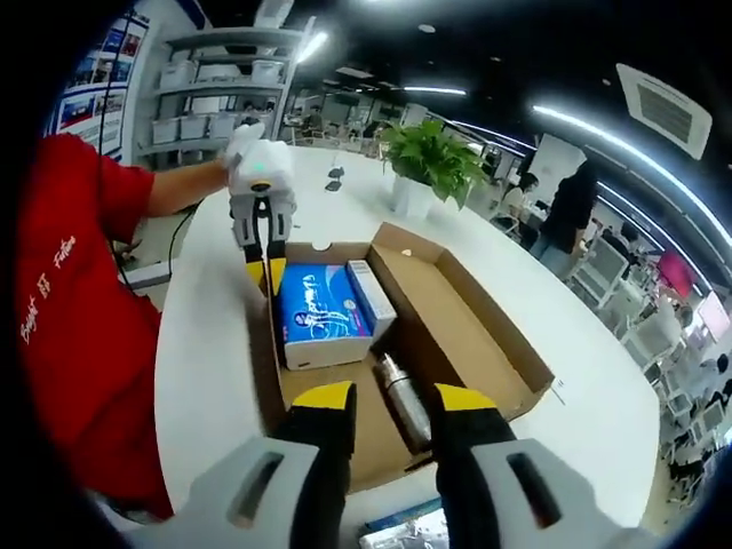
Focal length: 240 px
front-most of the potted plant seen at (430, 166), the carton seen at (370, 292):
carton
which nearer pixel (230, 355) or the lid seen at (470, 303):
pixel (230, 355)
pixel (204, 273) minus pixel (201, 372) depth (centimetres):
11.8
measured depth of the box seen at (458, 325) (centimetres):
30.3
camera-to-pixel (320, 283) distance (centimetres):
30.9
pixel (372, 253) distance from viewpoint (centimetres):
36.1
